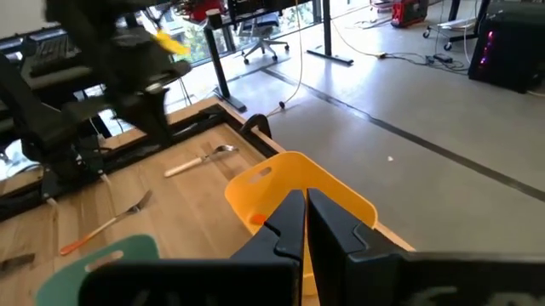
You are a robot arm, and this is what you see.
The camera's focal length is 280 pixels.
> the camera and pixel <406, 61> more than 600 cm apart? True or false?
false
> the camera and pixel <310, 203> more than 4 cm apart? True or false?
true
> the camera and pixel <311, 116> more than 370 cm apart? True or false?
false
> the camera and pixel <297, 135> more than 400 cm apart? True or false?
false
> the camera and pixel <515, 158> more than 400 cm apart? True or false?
false
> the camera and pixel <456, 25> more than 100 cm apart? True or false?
true
